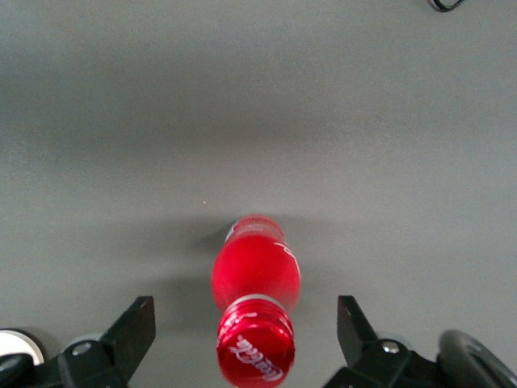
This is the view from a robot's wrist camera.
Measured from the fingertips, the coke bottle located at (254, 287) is 1.5cm away.
